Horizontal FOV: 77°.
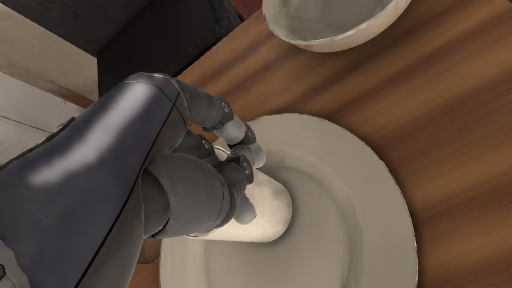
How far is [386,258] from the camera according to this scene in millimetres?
217

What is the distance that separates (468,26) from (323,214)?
18.8 centimetres

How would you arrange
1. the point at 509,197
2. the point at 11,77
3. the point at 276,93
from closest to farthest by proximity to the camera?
the point at 509,197 → the point at 276,93 → the point at 11,77

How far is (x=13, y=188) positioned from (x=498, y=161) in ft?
0.848

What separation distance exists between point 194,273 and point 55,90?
1369mm

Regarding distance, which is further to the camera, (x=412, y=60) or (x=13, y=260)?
(x=412, y=60)

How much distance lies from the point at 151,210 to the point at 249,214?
0.321 feet

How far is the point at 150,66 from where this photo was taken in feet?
3.013

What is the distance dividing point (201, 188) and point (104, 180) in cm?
3.3

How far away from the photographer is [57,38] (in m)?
1.576

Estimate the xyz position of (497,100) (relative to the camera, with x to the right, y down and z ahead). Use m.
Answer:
(0.170, -0.031, 0.227)

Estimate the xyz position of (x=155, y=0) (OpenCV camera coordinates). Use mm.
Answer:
(-322, -460, 1034)

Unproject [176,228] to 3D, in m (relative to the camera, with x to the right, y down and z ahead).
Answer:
(-0.025, 0.027, 0.103)

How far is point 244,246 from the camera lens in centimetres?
29.4

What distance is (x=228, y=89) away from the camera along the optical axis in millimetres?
382

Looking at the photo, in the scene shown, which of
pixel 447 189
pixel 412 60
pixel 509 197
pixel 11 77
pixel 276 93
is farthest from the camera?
pixel 11 77

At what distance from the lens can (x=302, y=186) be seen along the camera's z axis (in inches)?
11.10

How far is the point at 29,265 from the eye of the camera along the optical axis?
0.062m

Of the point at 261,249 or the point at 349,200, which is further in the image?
the point at 261,249

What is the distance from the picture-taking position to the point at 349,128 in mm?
281

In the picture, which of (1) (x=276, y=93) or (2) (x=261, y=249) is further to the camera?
(1) (x=276, y=93)

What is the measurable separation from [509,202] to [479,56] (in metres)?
0.110

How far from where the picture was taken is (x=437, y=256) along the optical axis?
21.6cm
